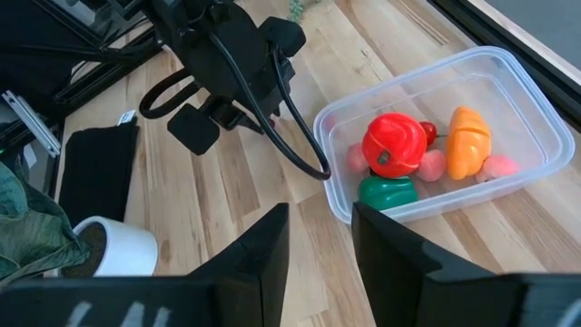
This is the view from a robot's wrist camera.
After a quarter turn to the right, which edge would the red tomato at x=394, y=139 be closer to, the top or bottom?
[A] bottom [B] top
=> A
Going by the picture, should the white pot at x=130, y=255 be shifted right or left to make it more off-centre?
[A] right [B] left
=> B
